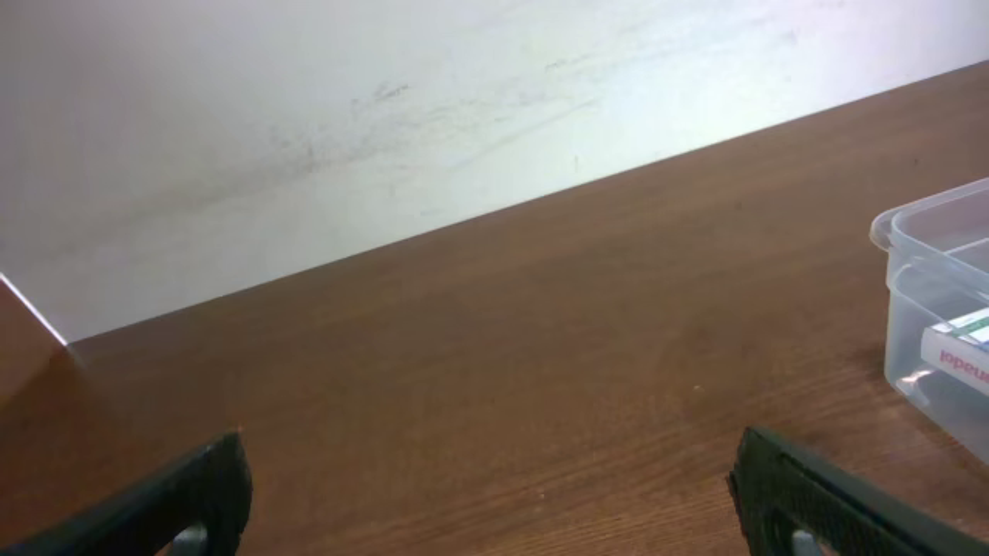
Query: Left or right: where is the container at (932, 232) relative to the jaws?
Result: Should be right.
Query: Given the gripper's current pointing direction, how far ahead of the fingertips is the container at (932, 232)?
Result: Around 15.8 cm forward.
